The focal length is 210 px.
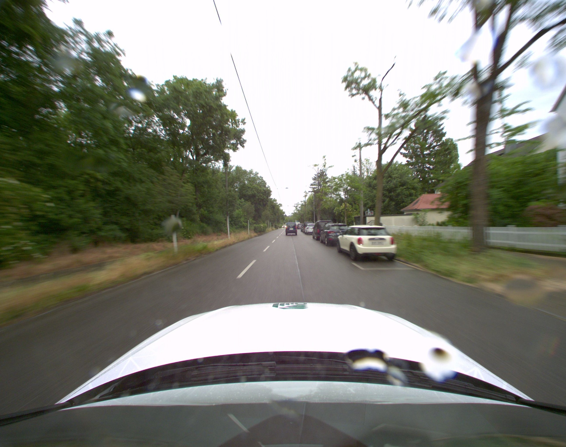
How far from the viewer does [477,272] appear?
533 cm

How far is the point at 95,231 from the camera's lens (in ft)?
45.7

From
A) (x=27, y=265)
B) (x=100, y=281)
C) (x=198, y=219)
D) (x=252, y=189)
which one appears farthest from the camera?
(x=252, y=189)

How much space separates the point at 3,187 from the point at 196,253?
7.12 metres

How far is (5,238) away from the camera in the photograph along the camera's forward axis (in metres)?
7.54

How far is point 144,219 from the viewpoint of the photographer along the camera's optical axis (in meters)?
16.5

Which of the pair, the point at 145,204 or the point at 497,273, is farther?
the point at 145,204

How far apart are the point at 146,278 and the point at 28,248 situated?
6.28 m

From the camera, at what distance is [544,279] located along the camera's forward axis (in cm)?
489

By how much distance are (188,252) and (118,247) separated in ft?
21.6

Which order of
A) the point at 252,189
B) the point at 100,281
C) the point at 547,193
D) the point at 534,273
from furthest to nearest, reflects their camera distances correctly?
the point at 252,189 → the point at 547,193 → the point at 100,281 → the point at 534,273

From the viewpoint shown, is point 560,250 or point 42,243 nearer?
point 560,250

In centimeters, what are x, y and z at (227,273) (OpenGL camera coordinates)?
(-187, -159, -665)

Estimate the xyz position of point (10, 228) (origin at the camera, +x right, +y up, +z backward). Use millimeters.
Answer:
(-10131, -239, -7748)

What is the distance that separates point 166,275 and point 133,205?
1187cm

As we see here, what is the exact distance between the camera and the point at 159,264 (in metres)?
8.22

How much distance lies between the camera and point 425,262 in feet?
23.1

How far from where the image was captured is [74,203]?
37.7 feet

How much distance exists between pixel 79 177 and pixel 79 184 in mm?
1295

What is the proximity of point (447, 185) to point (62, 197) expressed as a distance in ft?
67.0

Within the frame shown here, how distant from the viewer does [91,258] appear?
999cm

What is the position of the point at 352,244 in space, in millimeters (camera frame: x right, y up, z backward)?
(2664, -888, -8638)

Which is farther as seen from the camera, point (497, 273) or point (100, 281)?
point (100, 281)
